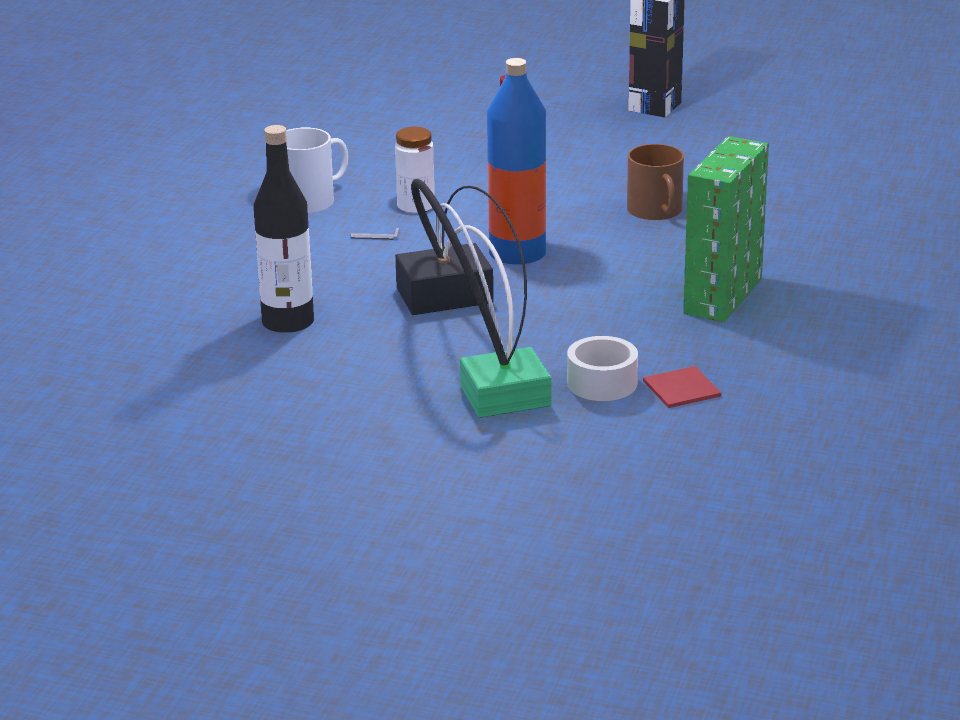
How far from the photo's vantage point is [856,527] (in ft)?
8.95

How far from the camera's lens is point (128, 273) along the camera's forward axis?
11.027ft

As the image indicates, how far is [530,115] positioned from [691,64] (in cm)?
88.0

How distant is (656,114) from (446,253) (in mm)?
754

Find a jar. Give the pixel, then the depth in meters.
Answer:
[413,165], 3.478 meters

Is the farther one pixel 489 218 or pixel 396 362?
pixel 489 218

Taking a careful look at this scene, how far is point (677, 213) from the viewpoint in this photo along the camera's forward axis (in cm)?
350.5

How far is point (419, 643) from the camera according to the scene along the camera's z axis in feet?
8.32

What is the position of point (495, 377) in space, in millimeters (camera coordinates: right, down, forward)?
(21, 23, 2972)

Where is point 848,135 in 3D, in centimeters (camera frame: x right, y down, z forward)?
(62.7, -38.2, 376.8)

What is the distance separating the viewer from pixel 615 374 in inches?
117.65

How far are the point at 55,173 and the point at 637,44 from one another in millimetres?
1011

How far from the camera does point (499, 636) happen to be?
8.353ft

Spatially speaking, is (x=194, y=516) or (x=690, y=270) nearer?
(x=194, y=516)

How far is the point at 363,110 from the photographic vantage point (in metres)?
3.90

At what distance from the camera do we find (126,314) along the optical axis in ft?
10.65

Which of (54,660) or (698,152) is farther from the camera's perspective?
(698,152)

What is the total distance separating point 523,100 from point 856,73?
98.5cm

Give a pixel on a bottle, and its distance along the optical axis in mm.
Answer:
(517,167), 3287 mm
